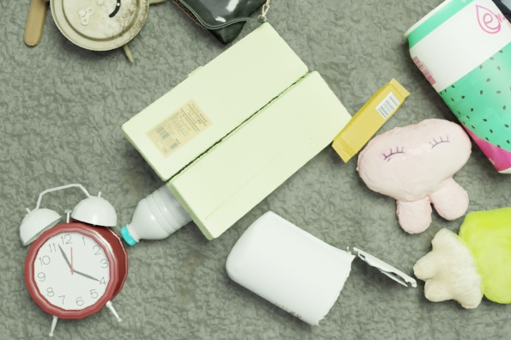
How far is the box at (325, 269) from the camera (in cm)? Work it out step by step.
Edges: (266, 212), (415, 286)
Physical size ≈ 15.5 cm
Apparent size = √((415 − 266)² + (286 − 212)²) = 166 px
Focal length ≈ 790 px
Distance from the camera = focal length × physical size / apparent size = 790 × 15.5 / 166 = 73.8 cm
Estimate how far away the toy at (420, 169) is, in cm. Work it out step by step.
Edges: (358, 154), (471, 154)
Physical size ≈ 10.7 cm
Apparent size = 471 − 358 = 113 px
Distance from the camera = focal length × physical size / apparent size = 790 × 10.7 / 113 = 74.8 cm
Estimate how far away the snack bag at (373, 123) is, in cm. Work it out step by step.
Edges: (401, 85), (337, 154)
Physical size ≈ 9.0 cm
Apparent size = √((401 − 337)² + (154 − 85)²) = 94 px
Distance from the camera = focal length × physical size / apparent size = 790 × 9.0 / 94 = 75.6 cm
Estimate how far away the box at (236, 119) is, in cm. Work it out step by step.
Edges: (169, 193), (321, 75)
Physical size ≈ 18.0 cm
Apparent size = √((321 − 169)² + (193 − 75)²) = 192 px
Distance from the camera = focal length × physical size / apparent size = 790 × 18.0 / 192 = 74.1 cm
